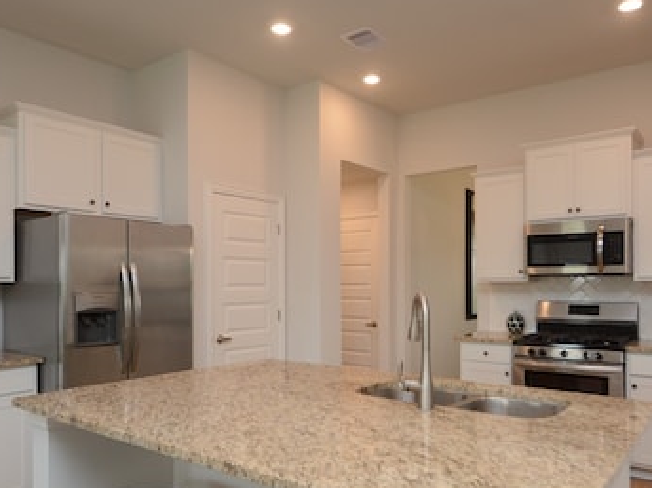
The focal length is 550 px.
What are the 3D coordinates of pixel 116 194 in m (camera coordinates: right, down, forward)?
(-1.43, -0.32, 3.90)

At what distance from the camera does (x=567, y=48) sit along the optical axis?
3.94 m

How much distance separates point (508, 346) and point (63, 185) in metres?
3.30

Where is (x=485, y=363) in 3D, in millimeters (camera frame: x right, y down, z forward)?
(1263, 948, 4159)

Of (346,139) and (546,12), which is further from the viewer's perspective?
(346,139)

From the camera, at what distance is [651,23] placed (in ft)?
11.6

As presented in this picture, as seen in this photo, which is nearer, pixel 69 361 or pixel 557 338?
pixel 69 361

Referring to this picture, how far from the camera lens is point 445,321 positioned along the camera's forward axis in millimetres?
6010

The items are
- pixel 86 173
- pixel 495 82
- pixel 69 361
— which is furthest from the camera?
pixel 495 82

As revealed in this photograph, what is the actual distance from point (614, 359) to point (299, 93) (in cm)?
321

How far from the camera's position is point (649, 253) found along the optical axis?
3.72 meters

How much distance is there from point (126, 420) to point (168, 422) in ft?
0.45

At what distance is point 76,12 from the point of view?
3576 millimetres

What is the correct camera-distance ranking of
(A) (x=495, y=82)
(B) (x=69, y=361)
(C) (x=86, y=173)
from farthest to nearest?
(A) (x=495, y=82)
(C) (x=86, y=173)
(B) (x=69, y=361)

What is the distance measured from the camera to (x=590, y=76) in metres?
4.41

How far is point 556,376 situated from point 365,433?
2793 millimetres

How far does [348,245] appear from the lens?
5.82 m

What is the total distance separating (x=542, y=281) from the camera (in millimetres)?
4471

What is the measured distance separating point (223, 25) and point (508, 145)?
2.57m

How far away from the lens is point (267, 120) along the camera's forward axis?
4.66 m

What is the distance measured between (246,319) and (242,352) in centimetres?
25

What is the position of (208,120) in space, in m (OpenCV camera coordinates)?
(-0.85, -0.89, 4.18)

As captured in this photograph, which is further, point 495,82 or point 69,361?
point 495,82
